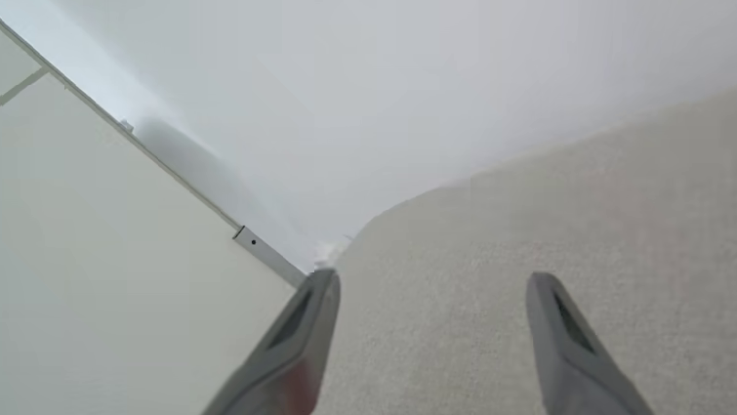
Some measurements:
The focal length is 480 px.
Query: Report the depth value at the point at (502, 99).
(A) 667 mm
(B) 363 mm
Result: (A)
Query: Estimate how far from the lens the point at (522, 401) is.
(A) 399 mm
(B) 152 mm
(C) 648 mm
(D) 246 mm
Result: (D)
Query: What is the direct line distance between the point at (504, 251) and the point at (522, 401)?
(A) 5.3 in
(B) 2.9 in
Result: (A)
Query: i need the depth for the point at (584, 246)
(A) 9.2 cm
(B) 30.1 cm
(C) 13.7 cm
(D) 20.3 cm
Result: (B)
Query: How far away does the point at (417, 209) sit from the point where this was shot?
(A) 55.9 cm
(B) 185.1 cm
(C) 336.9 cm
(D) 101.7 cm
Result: (A)
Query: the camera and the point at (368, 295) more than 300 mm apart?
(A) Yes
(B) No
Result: (A)
